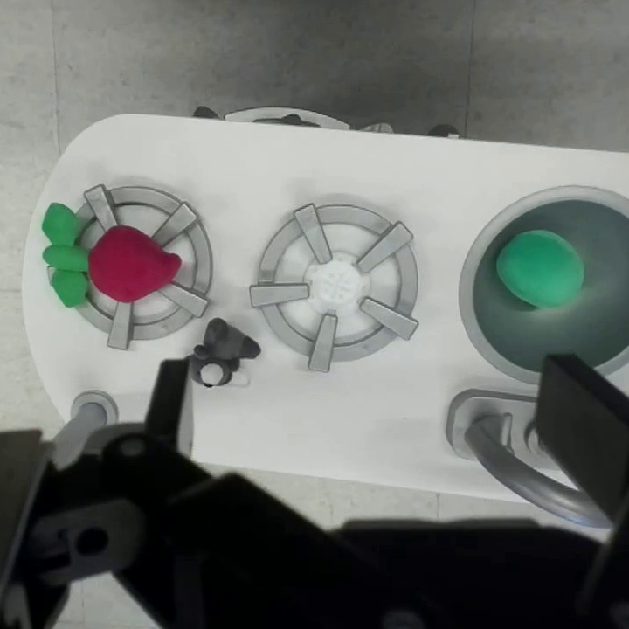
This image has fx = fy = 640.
Query: Could you tell me the width of the green ball near 538,265? Measure in centimeters.
Result: 7.0
Query: camera to the green ball near 538,265 distance pls
Measure in centimeters.
Result: 54.0
